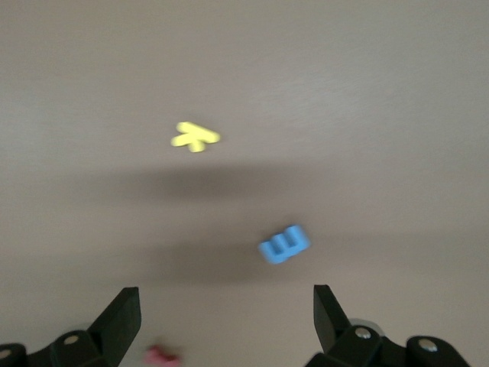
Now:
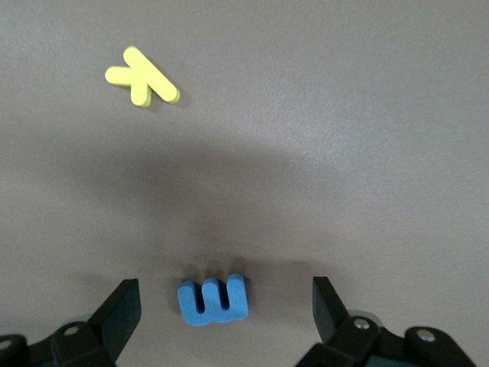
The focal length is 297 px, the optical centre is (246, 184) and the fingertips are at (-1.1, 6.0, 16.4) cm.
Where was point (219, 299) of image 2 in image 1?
[287, 242]
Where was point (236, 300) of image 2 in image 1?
[298, 238]
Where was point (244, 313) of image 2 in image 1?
[308, 243]
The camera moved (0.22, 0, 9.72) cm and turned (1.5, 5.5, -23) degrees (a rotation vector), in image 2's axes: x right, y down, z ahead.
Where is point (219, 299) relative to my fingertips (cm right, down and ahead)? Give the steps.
Same point in image 1: (287, 242)
Lens distortion: small
Corrected for the turn = (287, 242) rotated by (-1.5, -5.5, 23) degrees = (232, 255)
Shift in y = 255 − 299 = -44 px
Pixels from centre = 255 − 184 = 71 px
Depth = (focal length × move down − pixels from centre × move ahead) ÷ shift = (297 × 0 − 71 × 9.72) ÷ (-44) = (0 − 690.12) ÷ (-44) = -690.12 ÷ (-44) = 15.7 cm
Right of the camera = (x − centre x) × depth ÷ focal length = (219 − 246) × 15.7 ÷ 297 = -1.4 cm
Down from the camera = (y − centre y) × depth ÷ focal length = (299 − 184) × 15.7 ÷ 297 = 6.1 cm
Offset = (right, down, depth) − fingertips = (-1.4, 6.1, 15.7) − (-1.1, 6.0, 16.4) = (-0.3, 0.1, -0.7) cm
Would the fingertips close on that exact spot? yes
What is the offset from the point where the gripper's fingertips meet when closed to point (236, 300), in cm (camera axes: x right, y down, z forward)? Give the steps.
Same point in image 1: (298, 238)
Lens distortion: small
Corrected for the turn = (298, 238) rotated by (-1.5, -5.5, 23) degrees = (243, 256)
Shift in y = 256 − 300 = -44 px
Pixels from centre = 256 − 184 = 72 px
Depth = (focal length × move down − pixels from centre × move ahead) ÷ shift = (297 × 0 − 72 × 9.72) ÷ (-44) = (0 − 699.84) ÷ (-44) = -699.84 ÷ (-44) = 15.9 cm
Right of the camera = (x − centre x) × depth ÷ focal length = (236 − 246) × 15.9 ÷ 297 = -0.5 cm
Down from the camera = (y − centre y) × depth ÷ focal length = (300 − 184) × 15.9 ÷ 297 = 6.2 cm
Offset = (right, down, depth) − fingertips = (-0.5, 6.2, 15.9) − (-1.1, 6.0, 16.4) = (0.6, 0.2, -0.5) cm
Would the fingertips close on that exact spot? yes
